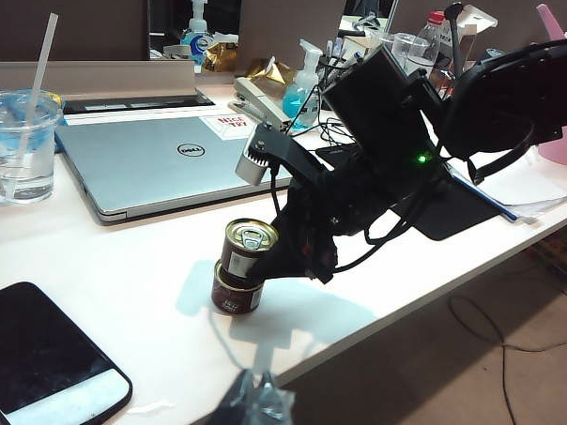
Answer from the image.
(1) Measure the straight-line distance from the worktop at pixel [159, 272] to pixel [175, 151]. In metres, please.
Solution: 0.237 m
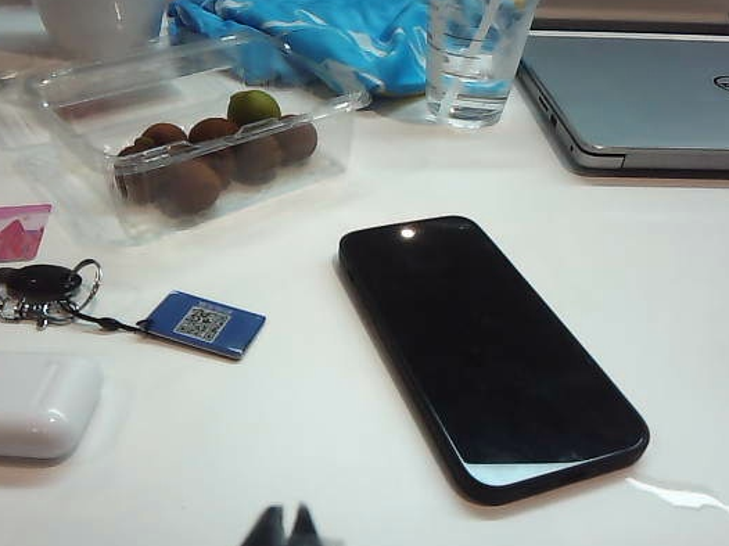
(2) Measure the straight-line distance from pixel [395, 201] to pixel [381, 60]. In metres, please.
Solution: 0.166 m
